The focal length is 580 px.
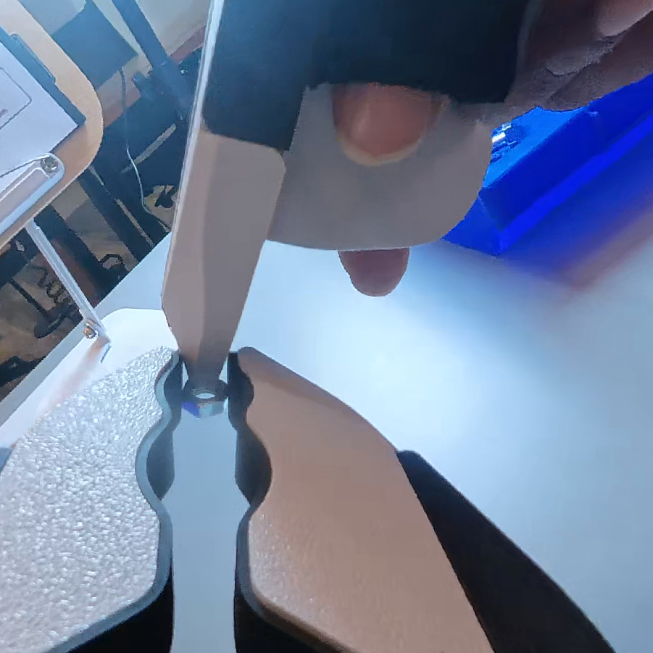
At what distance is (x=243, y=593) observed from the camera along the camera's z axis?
68mm

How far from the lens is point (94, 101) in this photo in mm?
421

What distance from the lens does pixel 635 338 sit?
0.271 meters

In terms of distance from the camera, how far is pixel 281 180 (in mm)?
103

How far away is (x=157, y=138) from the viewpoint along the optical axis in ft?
7.418

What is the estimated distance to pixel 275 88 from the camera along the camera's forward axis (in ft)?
0.314

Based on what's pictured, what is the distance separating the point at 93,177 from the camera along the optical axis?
74.89 inches

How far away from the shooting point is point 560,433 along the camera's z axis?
0.821 ft

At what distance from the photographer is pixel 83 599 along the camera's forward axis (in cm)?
6.2

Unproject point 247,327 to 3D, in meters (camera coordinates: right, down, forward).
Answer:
(-0.063, 0.003, 0.419)
